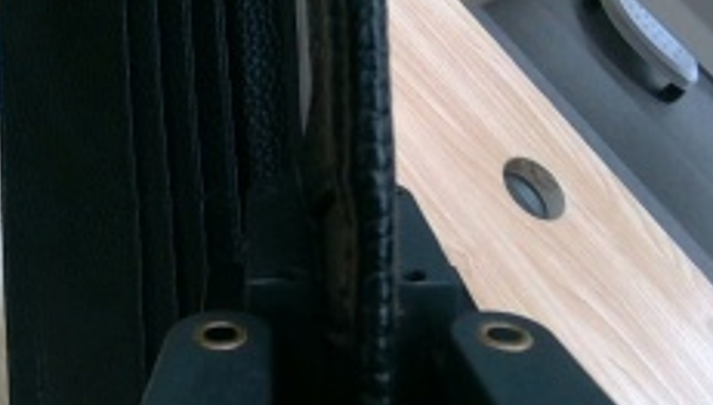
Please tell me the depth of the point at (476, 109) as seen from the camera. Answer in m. I'd say 0.481 m.
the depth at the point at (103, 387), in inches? About 6.2 in from the camera.
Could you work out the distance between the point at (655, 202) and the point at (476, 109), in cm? Around 117.6 cm.
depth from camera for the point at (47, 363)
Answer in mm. 168 mm from the camera.
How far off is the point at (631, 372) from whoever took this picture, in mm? Its depth is about 414 mm.
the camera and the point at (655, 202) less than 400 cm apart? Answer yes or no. Yes
